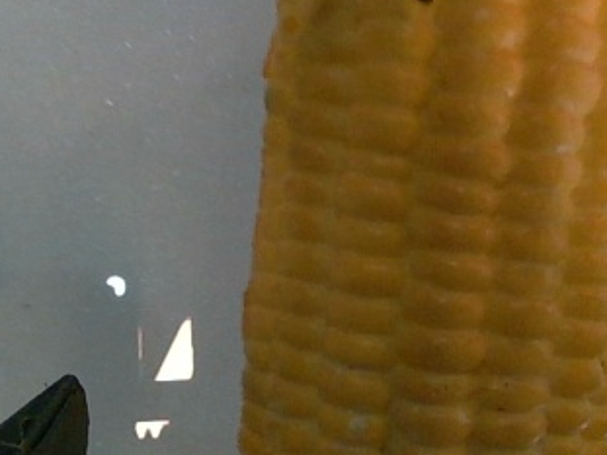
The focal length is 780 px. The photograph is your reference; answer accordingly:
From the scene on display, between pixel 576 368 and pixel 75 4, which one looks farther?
pixel 75 4

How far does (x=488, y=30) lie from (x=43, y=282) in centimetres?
8.1

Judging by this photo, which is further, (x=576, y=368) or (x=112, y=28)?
(x=112, y=28)

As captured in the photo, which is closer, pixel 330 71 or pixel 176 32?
pixel 330 71

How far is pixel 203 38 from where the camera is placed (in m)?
0.119

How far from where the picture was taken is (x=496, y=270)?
78 millimetres

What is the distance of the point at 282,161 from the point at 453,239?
0.070 ft

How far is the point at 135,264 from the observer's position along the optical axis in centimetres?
12.4

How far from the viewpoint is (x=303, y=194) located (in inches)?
3.32

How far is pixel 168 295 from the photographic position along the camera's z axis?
12.5cm

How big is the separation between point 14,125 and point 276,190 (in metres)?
0.053

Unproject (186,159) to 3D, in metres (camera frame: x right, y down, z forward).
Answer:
(-0.018, -0.011, 0.122)

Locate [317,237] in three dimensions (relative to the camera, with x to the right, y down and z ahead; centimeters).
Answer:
(0.2, 0.1, 8.3)

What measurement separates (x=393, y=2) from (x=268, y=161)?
24mm

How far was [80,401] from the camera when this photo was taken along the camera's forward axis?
0.327 feet

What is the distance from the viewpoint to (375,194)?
8.0 cm

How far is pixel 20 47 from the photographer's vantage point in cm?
11.8

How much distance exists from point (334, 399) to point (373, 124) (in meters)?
0.029

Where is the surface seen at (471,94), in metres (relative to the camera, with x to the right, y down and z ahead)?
(0.016, -0.013, 0.076)

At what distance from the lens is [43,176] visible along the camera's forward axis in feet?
0.398

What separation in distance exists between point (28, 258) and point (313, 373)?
0.060 metres
